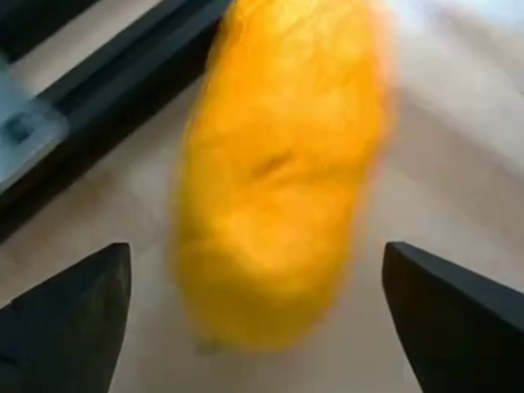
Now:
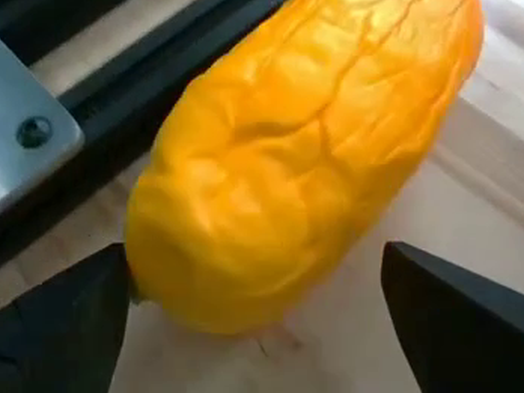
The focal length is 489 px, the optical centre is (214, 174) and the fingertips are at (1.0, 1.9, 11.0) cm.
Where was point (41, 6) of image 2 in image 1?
[21, 10]
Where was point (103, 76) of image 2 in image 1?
[80, 73]
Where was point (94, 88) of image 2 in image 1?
[72, 85]
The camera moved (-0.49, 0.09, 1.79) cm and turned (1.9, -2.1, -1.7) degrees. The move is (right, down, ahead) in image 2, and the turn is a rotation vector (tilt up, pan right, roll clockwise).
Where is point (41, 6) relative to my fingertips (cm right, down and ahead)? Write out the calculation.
In image 1: (21, 10)
Lens distortion: small
Without the rotation = (21, 10) rotated by (-1.9, 2.1, 1.7) degrees = (48, 25)
Disparity in y = 25 - 6 = 19 px
Pixels from centre = 25 - 174 = -149 px
Depth = (focal length * move down - pixels from centre * move ahead) / disparity = (489 * 0.09 - (-149) * 1.79) / 19 = (44.01 - (-266.71)) / 19 = 310.72 / 19 = 16.4 cm
Right of the camera = (x - centre x) * depth / focal length = (41 - 214) * 16.4 / 489 = -5.8 cm
Down from the camera = (y - centre y) * depth / focal length = (6 - 174) * 16.4 / 489 = -5.6 cm
From the fingertips = (right, down, depth) - fingertips = (-5.8, -5.6, 16.4) - (1.0, 1.9, 11.0) = (-6.8, -7.5, 5.4) cm
Is that point where the fingertips would close? no
